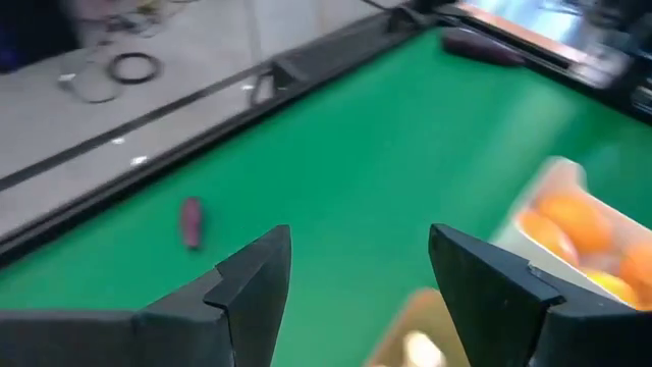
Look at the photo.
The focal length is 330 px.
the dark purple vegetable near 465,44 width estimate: 0.044 m
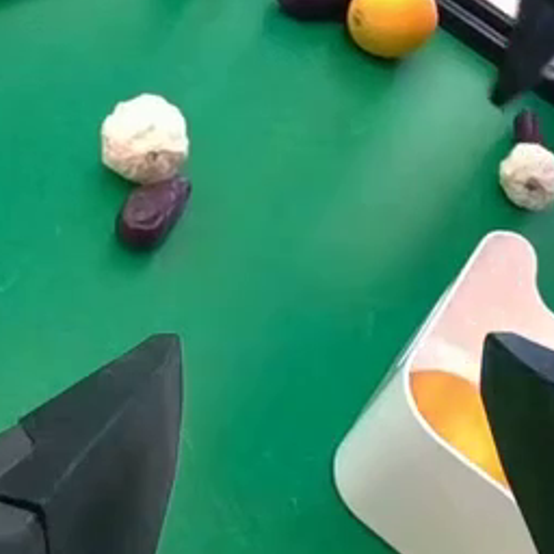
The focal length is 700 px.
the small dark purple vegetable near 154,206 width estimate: 0.027 m
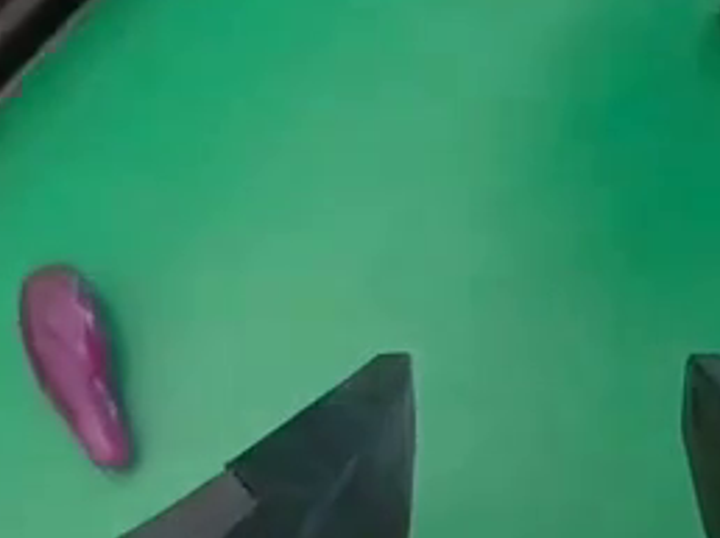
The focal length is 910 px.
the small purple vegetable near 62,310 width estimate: 0.020 m
